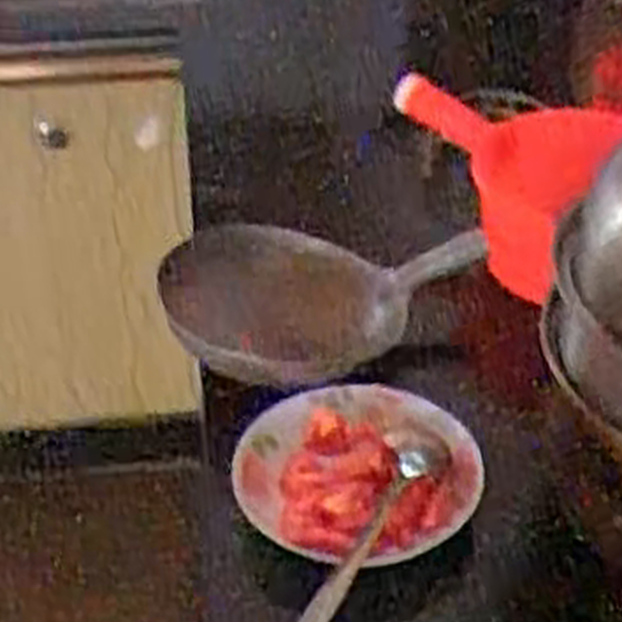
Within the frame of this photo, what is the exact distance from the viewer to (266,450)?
89.7cm

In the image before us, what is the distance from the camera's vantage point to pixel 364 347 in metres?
1.091

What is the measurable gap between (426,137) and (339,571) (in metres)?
0.589

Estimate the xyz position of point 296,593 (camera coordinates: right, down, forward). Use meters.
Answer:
(-0.010, 0.191, 0.843)

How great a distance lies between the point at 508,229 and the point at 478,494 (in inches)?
20.66

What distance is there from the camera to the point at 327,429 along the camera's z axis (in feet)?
2.999

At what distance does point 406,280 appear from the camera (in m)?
1.061

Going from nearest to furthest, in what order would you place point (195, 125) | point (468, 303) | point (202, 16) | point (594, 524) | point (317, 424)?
point (594, 524), point (317, 424), point (468, 303), point (202, 16), point (195, 125)

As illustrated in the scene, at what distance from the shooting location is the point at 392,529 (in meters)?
0.860

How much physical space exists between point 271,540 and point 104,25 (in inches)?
31.98

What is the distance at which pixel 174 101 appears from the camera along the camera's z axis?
1.759 meters

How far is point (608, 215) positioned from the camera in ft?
2.633

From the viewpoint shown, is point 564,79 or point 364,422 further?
point 564,79

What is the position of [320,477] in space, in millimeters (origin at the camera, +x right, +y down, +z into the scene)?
(7, 119, 893)

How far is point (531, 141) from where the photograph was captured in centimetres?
122.7

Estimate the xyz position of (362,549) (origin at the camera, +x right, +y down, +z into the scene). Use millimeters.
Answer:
(35, 161, 846)

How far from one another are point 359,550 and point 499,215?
1.856 ft

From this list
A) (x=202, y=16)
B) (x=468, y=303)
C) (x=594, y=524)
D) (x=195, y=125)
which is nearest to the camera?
(x=594, y=524)

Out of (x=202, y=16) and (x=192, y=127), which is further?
(x=192, y=127)

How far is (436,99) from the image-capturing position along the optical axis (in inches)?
48.33

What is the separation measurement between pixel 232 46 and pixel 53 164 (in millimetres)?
294

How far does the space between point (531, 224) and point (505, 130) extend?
155 mm
